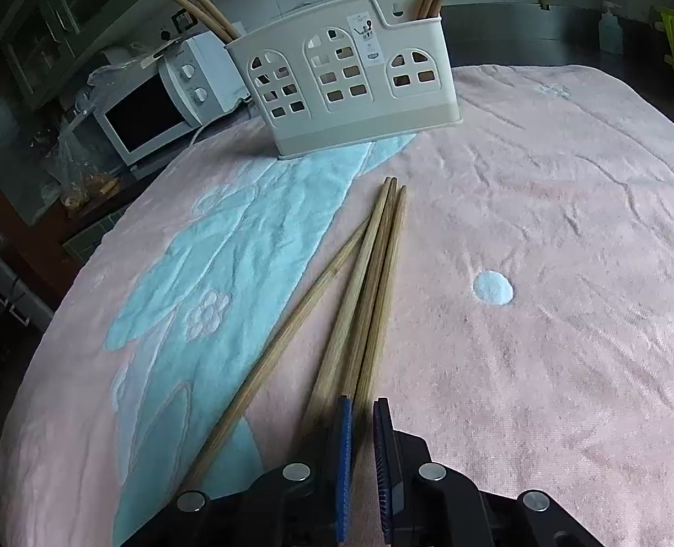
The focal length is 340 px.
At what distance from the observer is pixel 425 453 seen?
8.2cm

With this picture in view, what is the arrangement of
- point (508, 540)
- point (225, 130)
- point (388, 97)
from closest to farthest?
1. point (508, 540)
2. point (388, 97)
3. point (225, 130)

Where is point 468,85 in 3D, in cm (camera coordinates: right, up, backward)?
(16.3, 25.2, -37.0)

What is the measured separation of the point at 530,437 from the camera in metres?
0.098

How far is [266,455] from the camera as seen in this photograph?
0.426ft

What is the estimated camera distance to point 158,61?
0.652 m

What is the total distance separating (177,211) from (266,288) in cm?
23.2

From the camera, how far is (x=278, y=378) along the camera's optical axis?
0.514ft

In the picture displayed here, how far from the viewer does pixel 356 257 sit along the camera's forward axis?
0.196 meters

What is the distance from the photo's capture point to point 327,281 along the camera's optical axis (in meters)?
0.189

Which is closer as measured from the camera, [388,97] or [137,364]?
[137,364]

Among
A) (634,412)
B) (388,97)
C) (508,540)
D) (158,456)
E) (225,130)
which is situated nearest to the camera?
(508,540)

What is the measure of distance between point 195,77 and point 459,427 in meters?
0.893

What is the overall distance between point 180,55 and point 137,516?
2.930ft

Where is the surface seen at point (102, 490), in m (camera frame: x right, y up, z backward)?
(-0.150, -0.125, -0.140)

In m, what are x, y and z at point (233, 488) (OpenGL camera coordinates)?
(-0.047, -0.092, -0.122)

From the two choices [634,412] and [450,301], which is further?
[450,301]

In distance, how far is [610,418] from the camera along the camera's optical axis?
8.8cm

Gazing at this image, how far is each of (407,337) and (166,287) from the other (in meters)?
0.204

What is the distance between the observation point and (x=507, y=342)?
128mm

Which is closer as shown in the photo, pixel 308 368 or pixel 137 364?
pixel 308 368

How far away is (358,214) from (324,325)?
9.0 cm

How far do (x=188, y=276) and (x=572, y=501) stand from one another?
0.278 meters
